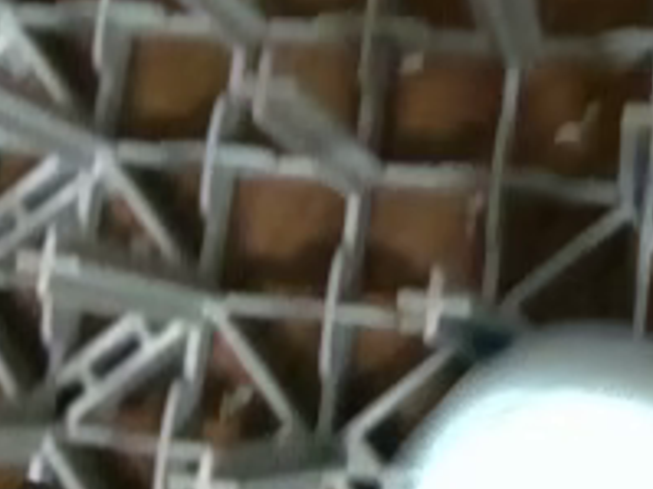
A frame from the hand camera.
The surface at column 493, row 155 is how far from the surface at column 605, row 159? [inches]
roughly 1.1 inches
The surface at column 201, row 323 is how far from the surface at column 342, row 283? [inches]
roughly 1.5 inches
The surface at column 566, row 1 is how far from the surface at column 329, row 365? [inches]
roughly 4.4 inches
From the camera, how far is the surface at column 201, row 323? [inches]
roughly 11.1 inches
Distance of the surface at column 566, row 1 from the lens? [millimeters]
roughly 273 millimeters
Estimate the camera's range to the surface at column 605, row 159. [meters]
roughly 0.261 meters
